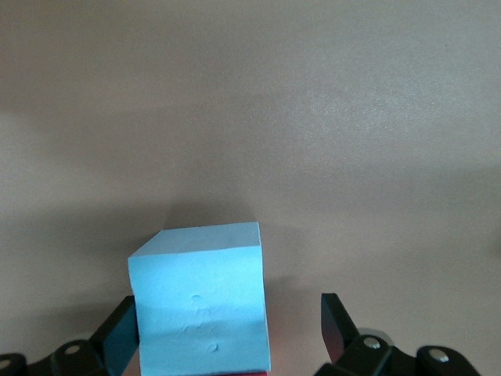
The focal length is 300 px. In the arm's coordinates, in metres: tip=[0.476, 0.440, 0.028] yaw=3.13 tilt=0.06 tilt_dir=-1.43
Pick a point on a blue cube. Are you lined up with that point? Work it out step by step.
Blue cube: pixel (200, 301)
Going straight down, the gripper lands at: (232, 299)
Offset right in the picture: about -0.012 m
Offset up in the picture: about 0.012 m
Picture right, in the arm's axes = (cos(yaw), sin(yaw)) = (cos(3.13), sin(3.13)) = (-1.000, 0.012)
Picture up, in the arm's axes = (-sin(yaw), cos(yaw)) = (-0.012, -1.000)
Move = offset right * picture right + offset up * picture up = -0.012 * (-1.000, 0.012) + 0.012 * (-0.012, -1.000) = (0.012, -0.012) m
Target = tip + move = (0.476, 0.440) + (0.012, -0.012) = (0.488, 0.428) m
Length of the move = sqrt(0.012^2 + (-0.012)^2) = 0.017 m
Lined up (within 0.02 m)? 0.017 < 0.02, so yes
